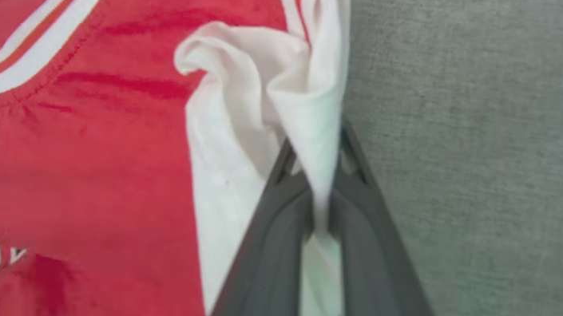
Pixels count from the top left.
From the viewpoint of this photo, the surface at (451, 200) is 0.12 meters away.
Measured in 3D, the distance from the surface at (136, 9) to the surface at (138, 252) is 0.08 meters.
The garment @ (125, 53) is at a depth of 0.13 meters.
